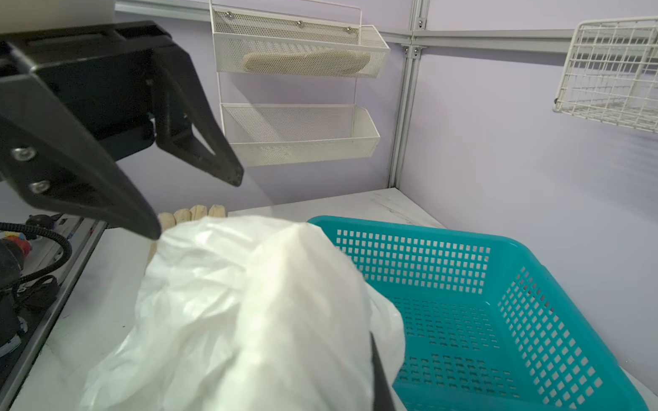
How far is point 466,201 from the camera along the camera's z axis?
62.3 cm

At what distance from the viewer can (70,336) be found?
409 mm

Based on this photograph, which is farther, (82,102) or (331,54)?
(331,54)

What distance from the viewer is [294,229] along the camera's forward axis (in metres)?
0.087

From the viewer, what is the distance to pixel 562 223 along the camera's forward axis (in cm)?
44.0

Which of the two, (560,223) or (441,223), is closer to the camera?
(560,223)

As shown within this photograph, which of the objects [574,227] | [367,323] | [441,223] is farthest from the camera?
[441,223]

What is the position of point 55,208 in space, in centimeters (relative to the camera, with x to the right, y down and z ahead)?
(-13.3, 0.0, 14.9)

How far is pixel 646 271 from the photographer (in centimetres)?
35.1

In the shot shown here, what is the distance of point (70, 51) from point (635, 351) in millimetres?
649

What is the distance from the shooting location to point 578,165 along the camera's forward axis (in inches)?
16.01

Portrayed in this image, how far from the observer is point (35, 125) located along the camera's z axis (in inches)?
4.70

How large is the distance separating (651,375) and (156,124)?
630mm

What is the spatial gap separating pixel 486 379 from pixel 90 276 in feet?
2.013

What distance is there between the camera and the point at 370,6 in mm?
637

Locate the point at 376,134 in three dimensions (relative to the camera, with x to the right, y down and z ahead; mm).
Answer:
(108, -152, 625)

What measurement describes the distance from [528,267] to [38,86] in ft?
1.674
